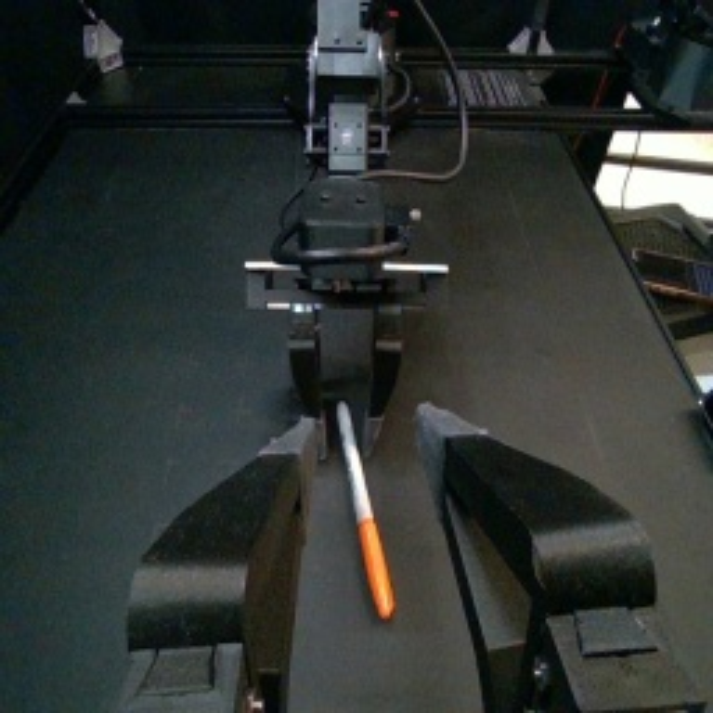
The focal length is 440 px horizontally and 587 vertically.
Pick the nearer of point (285,332) and point (43,472).
point (43,472)

what depth is point (594,260) at
Report lengths in centimeters.
51.1

Can you measure point (285,332) to point (43,472) in centimeters?
22.2

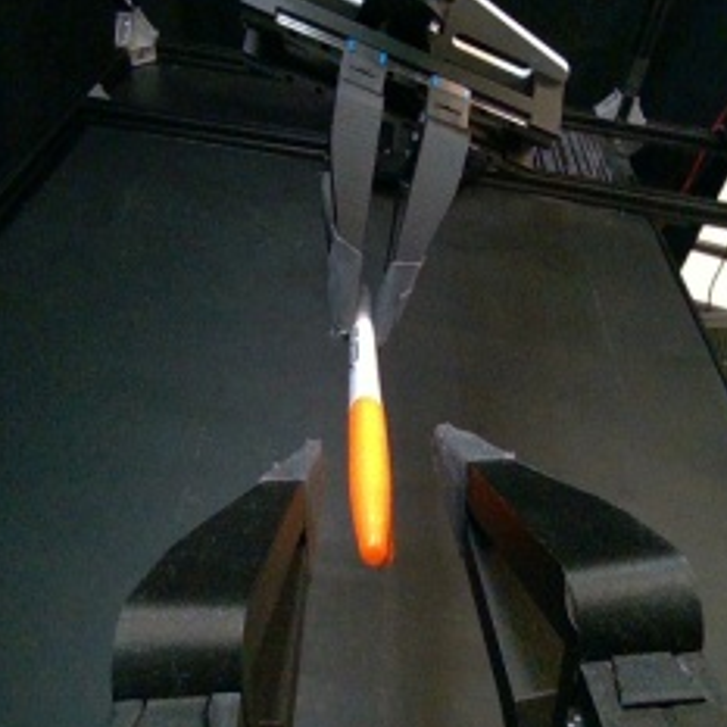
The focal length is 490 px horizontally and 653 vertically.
Pick the nearer of point (195,157) and point (644,82).
point (195,157)

what depth is point (70,210) at
Report lengths in centimeters.
52.3

Can you measure point (438,329) to point (70,210) in centimeters?
40.2

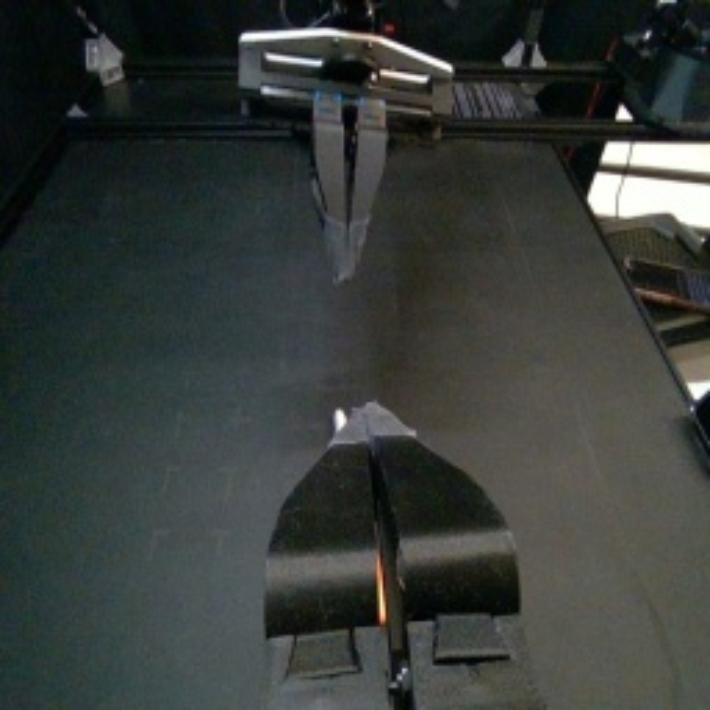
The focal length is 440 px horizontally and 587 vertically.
Pick the nearer of point (115,464) and point (528,187).
point (115,464)

what depth is point (248,400) at
Report lengths in centimeters.
40.2

Can you measure point (62,503) to point (697,295) in centimeters?
94.4

